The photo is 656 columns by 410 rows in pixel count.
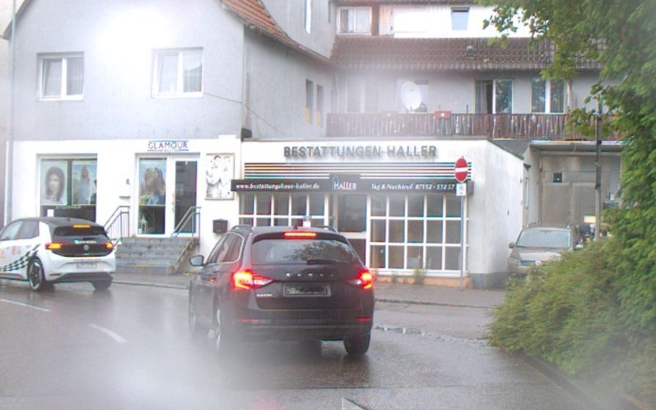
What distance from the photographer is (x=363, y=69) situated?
140 feet

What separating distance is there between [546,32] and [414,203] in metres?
16.9

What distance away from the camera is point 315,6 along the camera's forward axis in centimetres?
4151

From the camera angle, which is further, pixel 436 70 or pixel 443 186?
pixel 436 70

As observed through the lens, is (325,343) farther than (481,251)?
No

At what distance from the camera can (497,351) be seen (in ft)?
47.0

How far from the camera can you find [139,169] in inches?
1393

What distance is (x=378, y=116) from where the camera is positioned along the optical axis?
4188 cm

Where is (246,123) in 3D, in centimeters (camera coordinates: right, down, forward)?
(-231, -220, 3429)

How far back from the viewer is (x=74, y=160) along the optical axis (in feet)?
118

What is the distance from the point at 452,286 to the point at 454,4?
51.5 ft

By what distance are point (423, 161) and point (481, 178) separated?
1.71m

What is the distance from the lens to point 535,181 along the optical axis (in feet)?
136

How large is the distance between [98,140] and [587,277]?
2603 cm

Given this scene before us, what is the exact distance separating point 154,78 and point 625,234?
87.4 ft

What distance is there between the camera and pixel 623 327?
10.1m

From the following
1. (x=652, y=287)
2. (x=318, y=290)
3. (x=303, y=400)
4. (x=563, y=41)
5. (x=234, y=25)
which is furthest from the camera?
(x=234, y=25)

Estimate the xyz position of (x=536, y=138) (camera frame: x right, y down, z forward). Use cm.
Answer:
(734, -226, 4187)

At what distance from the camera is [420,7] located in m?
43.6

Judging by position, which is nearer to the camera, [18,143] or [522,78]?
[18,143]

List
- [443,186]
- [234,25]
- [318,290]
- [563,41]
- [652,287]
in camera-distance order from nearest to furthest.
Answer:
[652,287] < [318,290] < [563,41] < [443,186] < [234,25]

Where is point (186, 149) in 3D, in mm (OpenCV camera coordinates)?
(-4051, -1515, 34714)

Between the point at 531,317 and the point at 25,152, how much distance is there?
25.7m
